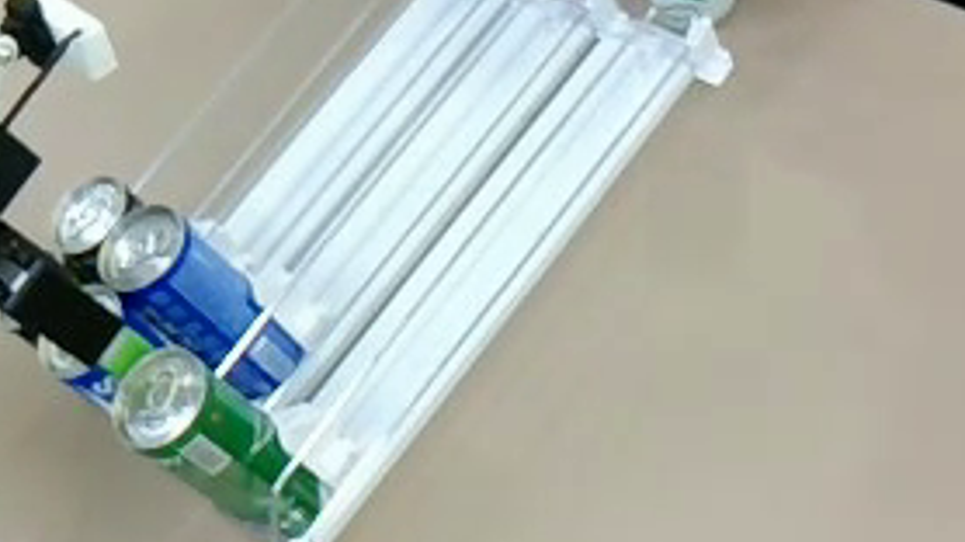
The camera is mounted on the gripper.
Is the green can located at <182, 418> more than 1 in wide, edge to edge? yep
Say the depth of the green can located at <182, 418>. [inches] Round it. approximately 22 in
